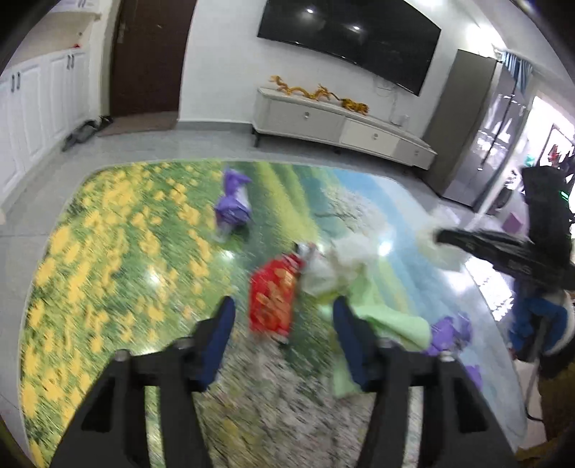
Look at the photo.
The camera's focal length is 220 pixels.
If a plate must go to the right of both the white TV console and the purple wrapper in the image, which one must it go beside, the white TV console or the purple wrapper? the white TV console
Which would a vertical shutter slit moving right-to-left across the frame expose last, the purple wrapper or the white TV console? the purple wrapper
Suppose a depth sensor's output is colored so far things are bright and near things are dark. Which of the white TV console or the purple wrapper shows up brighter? the white TV console
